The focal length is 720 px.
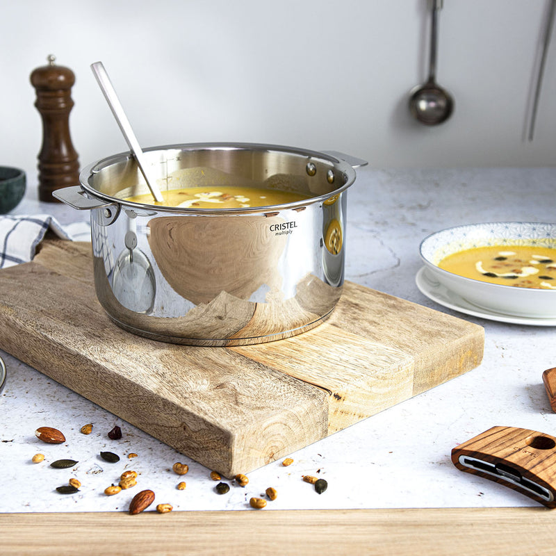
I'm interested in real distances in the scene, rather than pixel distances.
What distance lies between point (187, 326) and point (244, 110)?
51.4 inches

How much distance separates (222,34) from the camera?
1920 mm

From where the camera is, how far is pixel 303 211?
0.81 m

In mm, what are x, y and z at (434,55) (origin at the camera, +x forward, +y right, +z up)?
(1912, 413, 586)

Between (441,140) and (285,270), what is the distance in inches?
53.0

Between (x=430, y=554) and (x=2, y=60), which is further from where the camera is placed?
(x=2, y=60)

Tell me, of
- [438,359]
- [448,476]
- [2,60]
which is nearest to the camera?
[448,476]

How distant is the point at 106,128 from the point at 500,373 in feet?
4.75

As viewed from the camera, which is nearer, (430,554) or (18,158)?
(430,554)

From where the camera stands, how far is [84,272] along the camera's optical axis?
1.09 meters

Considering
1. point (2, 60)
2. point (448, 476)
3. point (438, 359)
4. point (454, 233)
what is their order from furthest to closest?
point (2, 60)
point (454, 233)
point (438, 359)
point (448, 476)

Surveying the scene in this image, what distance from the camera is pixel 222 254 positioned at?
2.58ft

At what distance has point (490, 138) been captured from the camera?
6.68 ft

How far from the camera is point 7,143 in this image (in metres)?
1.99

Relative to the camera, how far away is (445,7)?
1897 mm

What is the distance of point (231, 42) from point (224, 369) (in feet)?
4.47

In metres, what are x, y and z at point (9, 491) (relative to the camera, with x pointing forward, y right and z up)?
(0.64, -0.24, -0.19)

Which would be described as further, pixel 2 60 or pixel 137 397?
pixel 2 60

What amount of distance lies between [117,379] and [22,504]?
0.55 feet

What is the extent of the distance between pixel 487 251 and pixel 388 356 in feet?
1.33

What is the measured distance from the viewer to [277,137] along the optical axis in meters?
2.05

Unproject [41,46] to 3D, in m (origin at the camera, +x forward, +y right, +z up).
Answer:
(1.91, -0.62, 0.61)

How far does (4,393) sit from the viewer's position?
82cm
